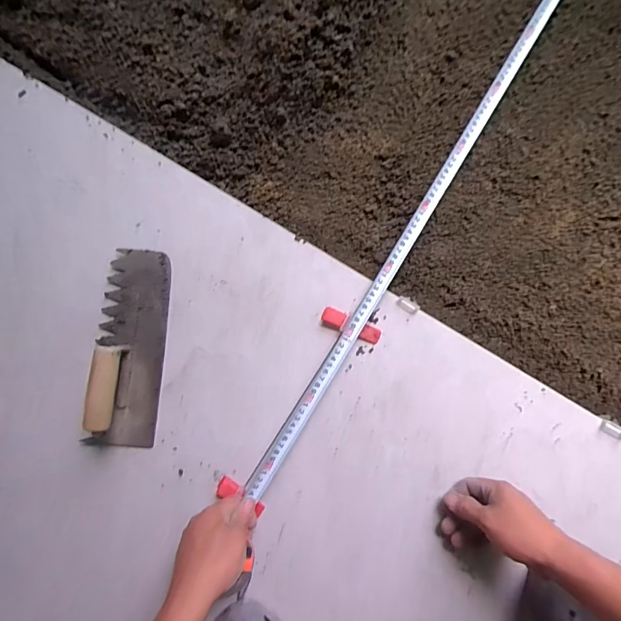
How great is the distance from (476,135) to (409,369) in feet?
1.104

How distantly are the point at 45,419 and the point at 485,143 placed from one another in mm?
762

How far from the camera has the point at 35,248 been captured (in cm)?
65.6

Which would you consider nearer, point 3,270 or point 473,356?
point 473,356

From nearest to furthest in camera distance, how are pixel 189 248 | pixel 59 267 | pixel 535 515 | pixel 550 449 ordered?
pixel 535 515 → pixel 550 449 → pixel 189 248 → pixel 59 267

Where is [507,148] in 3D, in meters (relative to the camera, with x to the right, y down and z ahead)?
(0.281, -0.230, 0.576)

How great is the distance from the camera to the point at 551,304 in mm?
545

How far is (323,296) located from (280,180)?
18.8 centimetres

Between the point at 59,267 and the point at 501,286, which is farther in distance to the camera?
the point at 59,267

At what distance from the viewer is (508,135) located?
578mm

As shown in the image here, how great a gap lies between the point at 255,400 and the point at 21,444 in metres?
0.363

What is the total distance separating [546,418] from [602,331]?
139 millimetres

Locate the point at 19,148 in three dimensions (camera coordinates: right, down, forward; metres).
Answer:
(-0.460, -0.255, 0.639)

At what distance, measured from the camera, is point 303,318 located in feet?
1.877

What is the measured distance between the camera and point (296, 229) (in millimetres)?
591

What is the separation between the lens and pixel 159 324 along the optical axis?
578mm

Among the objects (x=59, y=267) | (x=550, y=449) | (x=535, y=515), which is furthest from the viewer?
(x=59, y=267)

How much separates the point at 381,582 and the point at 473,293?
392 mm

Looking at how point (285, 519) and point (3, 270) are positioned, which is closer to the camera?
point (285, 519)

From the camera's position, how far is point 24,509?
0.568 meters

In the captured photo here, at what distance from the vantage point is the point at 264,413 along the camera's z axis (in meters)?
0.562

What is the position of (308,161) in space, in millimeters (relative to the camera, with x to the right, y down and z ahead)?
(-3, -221, 601)

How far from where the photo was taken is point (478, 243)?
1.850ft
